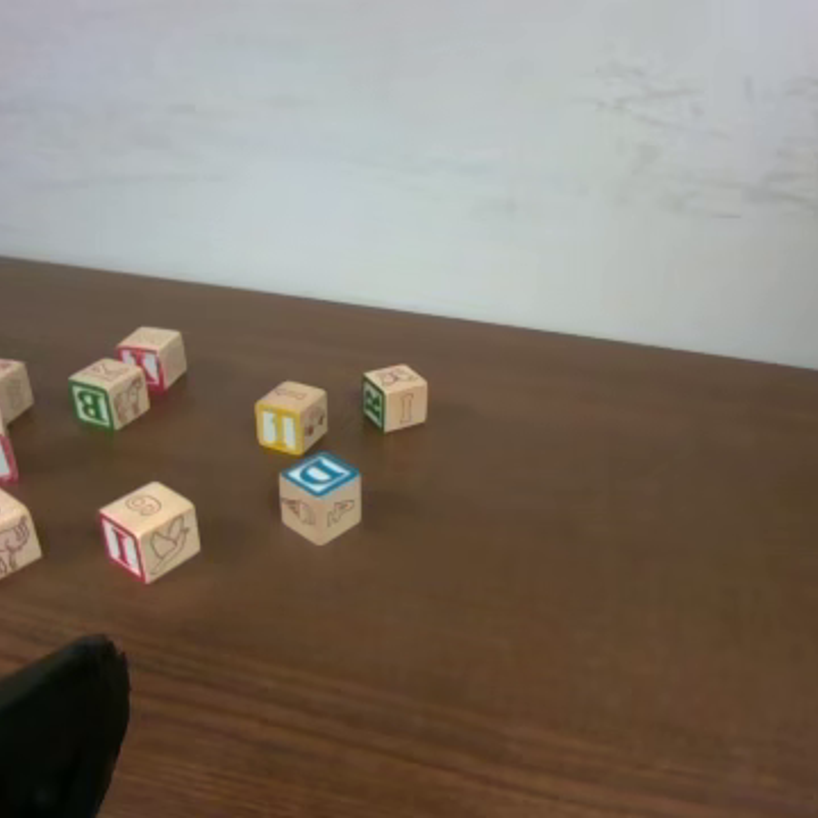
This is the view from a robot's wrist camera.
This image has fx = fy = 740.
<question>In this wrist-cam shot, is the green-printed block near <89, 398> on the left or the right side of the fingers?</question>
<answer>Left.</answer>
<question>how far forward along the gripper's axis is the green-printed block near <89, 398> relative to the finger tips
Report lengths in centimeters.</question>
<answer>32.7 cm.</answer>
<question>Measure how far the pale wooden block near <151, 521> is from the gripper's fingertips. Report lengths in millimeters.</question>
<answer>281 mm.</answer>
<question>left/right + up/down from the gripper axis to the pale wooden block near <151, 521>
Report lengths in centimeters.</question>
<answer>15.0 cm left / 11.4 cm down.</answer>
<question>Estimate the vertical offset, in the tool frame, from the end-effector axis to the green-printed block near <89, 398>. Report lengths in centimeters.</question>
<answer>10.6 cm down.</answer>
